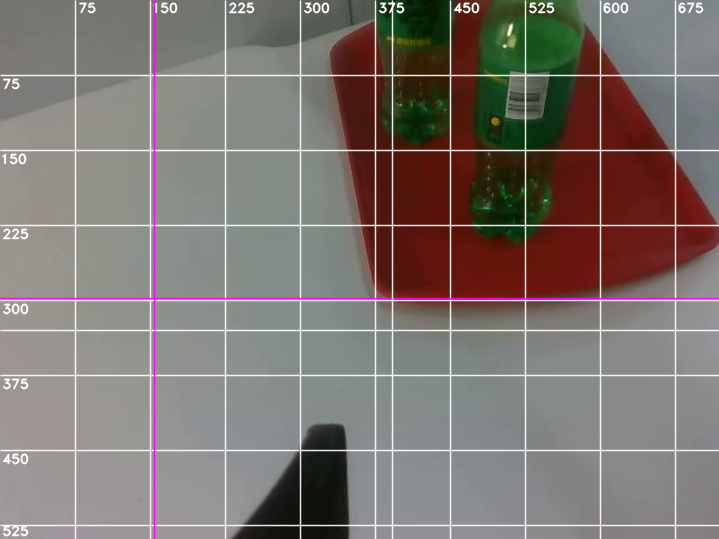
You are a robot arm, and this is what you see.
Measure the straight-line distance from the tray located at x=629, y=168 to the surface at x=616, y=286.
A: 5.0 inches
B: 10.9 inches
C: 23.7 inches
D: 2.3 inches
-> A
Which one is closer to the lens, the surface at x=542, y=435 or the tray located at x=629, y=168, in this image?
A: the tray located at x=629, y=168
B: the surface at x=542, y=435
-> B
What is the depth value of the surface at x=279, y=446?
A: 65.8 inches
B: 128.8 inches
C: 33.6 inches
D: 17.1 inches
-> D
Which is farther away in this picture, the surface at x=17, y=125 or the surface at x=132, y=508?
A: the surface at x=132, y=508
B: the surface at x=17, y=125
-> B
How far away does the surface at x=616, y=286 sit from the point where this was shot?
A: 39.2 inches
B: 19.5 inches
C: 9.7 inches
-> B
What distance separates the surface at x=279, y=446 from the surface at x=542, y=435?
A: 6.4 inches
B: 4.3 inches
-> A
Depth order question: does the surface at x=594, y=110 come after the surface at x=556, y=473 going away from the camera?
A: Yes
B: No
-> A
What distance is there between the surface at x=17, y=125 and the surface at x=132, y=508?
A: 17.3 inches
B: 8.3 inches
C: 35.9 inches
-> A
